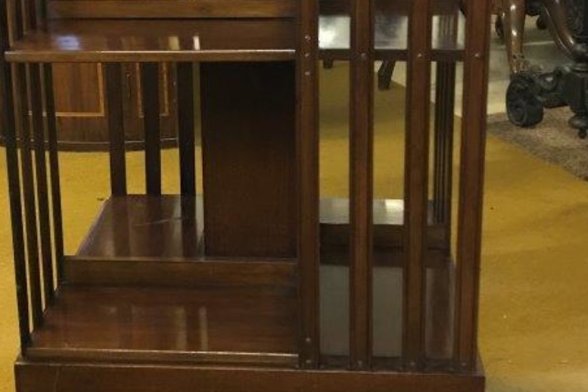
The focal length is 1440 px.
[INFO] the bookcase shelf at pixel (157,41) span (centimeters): 27
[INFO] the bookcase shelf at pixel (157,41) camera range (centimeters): 134
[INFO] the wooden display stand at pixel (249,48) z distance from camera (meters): 1.31
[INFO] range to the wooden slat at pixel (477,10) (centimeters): 127
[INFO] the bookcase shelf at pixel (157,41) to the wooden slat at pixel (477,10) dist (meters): 0.30
